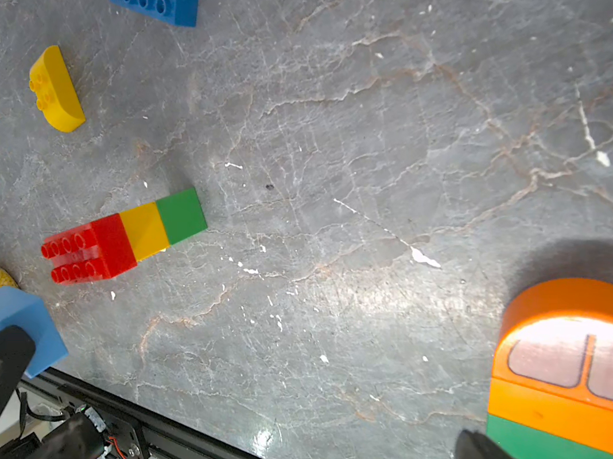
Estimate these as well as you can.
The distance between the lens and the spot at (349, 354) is 0.262 m.
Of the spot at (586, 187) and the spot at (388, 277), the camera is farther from the spot at (388, 277).
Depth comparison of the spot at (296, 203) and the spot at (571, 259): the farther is the spot at (296, 203).
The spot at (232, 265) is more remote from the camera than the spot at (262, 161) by 0.041 m.
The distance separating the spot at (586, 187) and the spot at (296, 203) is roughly 0.144 m.
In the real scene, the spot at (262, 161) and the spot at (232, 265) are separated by 0.083 m, point to point.
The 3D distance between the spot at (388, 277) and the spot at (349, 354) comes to 0.064 m.
